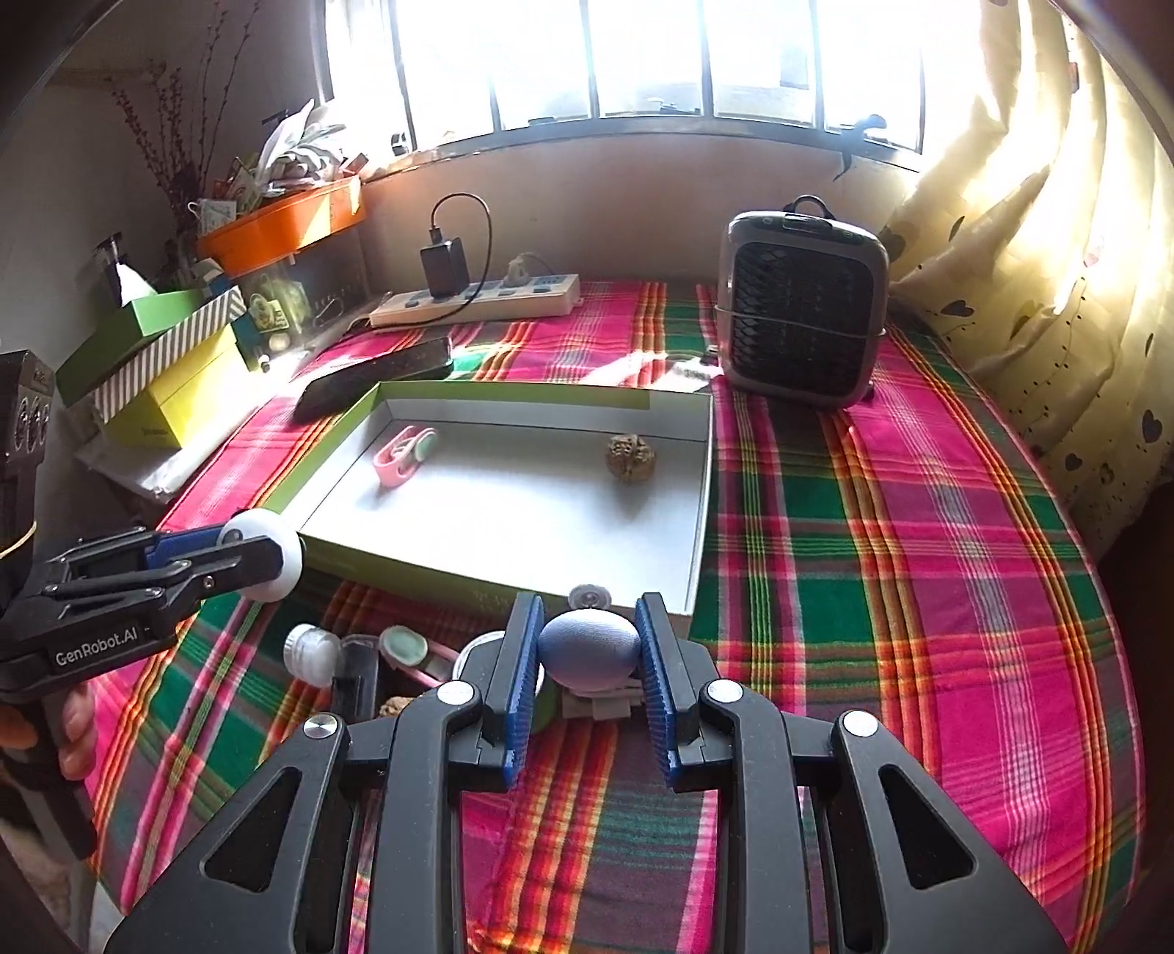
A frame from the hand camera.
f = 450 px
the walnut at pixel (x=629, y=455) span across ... 0.026 metres.
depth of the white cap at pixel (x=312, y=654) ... 0.164 metres.
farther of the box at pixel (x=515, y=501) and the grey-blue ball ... The box.
